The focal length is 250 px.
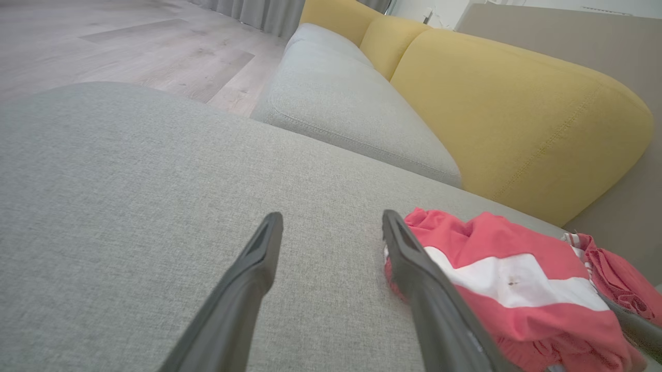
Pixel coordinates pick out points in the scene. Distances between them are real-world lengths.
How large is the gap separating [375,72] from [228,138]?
1.207 m

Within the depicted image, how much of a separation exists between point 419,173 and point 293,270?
1.679 ft

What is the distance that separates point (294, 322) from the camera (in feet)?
0.531

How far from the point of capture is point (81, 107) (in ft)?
0.842

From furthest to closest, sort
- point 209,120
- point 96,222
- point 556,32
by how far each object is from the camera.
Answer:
point 556,32, point 209,120, point 96,222

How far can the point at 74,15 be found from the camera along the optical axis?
4.474ft

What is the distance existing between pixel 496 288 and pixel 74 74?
145.5 centimetres

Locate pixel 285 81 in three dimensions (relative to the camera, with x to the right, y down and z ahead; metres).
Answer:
(-0.120, -0.308, 0.666)

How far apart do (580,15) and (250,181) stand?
4.259ft

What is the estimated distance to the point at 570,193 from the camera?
24.54 inches

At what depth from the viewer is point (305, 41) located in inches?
53.78

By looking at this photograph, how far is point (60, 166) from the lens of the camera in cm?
18.7

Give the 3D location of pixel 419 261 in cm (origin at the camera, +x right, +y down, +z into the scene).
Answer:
(2.7, 2.0, 7.7)

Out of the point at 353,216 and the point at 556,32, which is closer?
the point at 353,216

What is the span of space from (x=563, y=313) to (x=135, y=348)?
25.9 cm

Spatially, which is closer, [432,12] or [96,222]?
[96,222]

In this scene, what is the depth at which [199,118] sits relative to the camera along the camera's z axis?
0.323m

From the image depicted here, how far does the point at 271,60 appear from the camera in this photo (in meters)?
2.172

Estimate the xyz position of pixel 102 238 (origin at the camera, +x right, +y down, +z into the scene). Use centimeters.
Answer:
(-14.7, 2.6, 15.7)

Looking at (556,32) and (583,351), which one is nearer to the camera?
(583,351)

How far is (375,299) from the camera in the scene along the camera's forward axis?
19.5 cm

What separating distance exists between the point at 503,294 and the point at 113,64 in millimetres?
1585

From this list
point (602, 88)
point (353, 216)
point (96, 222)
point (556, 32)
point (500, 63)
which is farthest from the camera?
point (556, 32)
